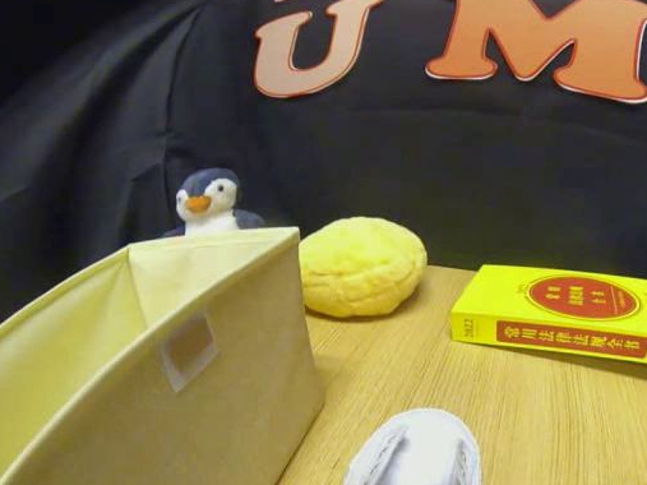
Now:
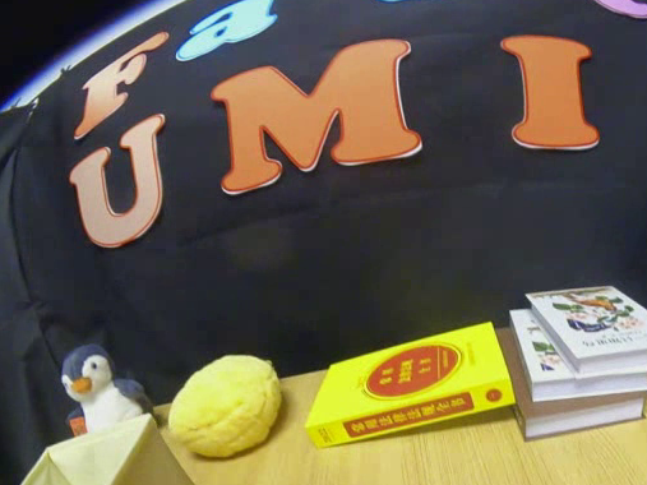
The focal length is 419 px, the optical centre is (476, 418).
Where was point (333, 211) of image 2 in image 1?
[535, 125]
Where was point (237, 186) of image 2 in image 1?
[443, 72]
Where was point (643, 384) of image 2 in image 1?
out of view
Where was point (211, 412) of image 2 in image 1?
[348, 261]
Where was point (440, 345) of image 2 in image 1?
[615, 285]
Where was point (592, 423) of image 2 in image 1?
out of view
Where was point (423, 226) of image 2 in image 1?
[624, 171]
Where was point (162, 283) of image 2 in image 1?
[316, 142]
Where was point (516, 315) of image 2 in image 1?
out of view
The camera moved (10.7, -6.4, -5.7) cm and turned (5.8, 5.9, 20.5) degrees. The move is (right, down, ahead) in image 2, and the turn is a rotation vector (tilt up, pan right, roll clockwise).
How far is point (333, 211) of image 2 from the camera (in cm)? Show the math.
In image 1: (535, 125)
Lens distortion: too large to triangulate
Estimated depth: about 60.4 cm
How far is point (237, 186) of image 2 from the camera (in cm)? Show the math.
In image 1: (443, 72)
Lens distortion: too large to triangulate
Estimated depth: about 53.6 cm
